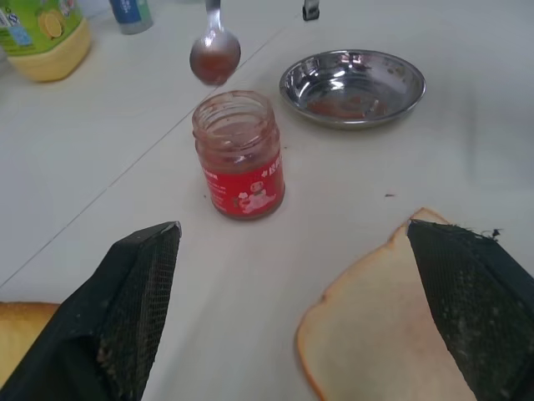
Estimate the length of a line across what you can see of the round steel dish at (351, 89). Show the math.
Physical size: about 13.8 cm
Endpoints: (279, 89), (425, 89)
Size in pixels = 425 - 279 = 146 px
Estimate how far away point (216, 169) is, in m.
0.21
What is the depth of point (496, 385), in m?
0.06
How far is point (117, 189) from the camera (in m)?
0.29
